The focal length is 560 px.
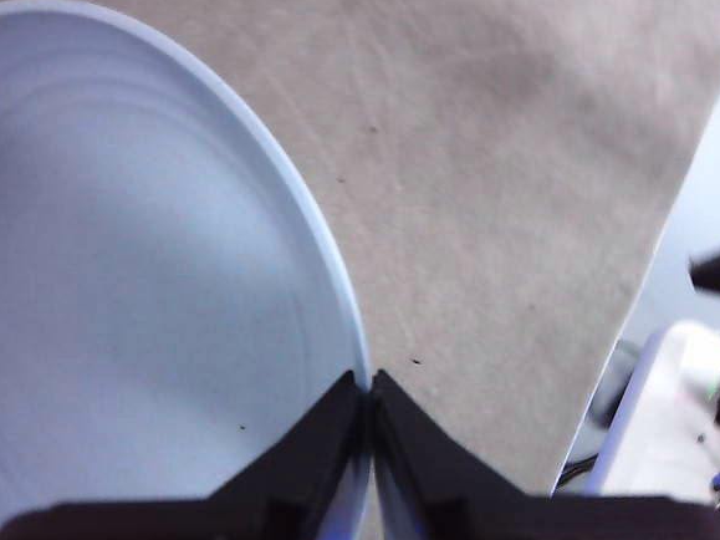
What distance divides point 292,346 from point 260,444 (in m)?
0.033

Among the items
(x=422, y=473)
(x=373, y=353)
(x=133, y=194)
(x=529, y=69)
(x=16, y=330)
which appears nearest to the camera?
(x=422, y=473)

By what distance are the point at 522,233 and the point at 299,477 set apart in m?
0.404

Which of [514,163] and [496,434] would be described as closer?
[496,434]

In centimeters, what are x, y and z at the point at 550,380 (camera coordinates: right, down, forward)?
(14.4, 8.4, 42.8)

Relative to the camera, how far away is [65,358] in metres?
0.186

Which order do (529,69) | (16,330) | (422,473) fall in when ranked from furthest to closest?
(529,69), (16,330), (422,473)

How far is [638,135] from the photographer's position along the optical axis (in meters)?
0.507

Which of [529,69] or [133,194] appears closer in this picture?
[133,194]

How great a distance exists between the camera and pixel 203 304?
0.166 m

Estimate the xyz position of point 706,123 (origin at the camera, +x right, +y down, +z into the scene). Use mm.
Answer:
(323, -136, 527)

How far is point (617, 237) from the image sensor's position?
18.64 inches

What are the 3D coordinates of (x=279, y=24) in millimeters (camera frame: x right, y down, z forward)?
(-65, -199, 462)

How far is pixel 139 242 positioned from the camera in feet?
0.552

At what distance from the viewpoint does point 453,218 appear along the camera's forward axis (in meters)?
0.448

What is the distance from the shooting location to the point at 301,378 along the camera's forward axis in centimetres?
16.1

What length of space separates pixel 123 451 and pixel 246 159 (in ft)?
0.343

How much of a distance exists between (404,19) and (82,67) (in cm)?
38.7

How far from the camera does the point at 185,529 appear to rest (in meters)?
0.054

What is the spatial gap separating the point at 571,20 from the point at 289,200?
19.17 inches

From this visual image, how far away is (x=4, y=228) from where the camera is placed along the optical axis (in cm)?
18.4

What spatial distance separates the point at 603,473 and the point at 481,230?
0.667 ft

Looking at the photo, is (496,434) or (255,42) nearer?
(496,434)
